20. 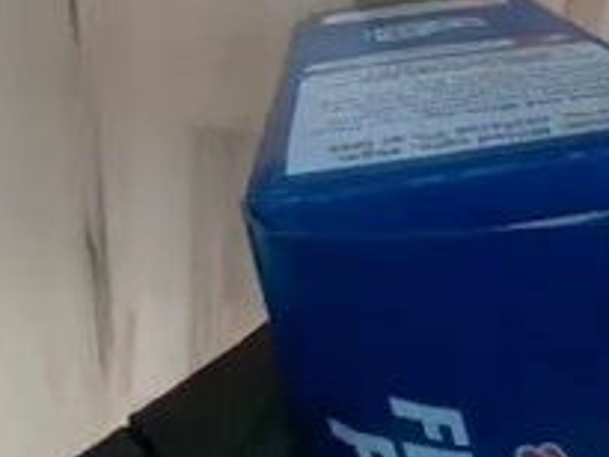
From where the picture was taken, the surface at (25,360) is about 0.23 meters away.
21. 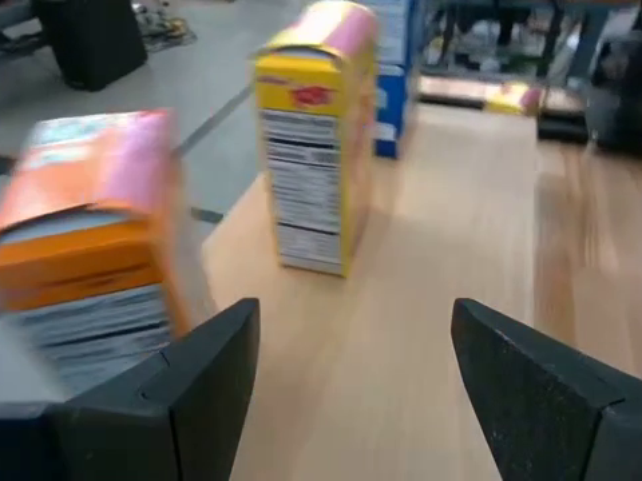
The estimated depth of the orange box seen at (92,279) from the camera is 0.11 meters.
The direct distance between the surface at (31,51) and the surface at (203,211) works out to 2.24 meters.
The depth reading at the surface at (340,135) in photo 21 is 0.19 meters.
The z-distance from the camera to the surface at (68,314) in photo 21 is 0.11 meters.
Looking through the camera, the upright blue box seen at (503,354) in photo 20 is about 0.08 meters away.
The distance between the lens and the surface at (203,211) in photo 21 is 1.94 meters.
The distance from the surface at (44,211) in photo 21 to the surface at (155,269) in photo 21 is 0.03 meters.
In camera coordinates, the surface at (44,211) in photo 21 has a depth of 0.10 meters.
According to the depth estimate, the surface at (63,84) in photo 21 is 3.12 meters from the camera.
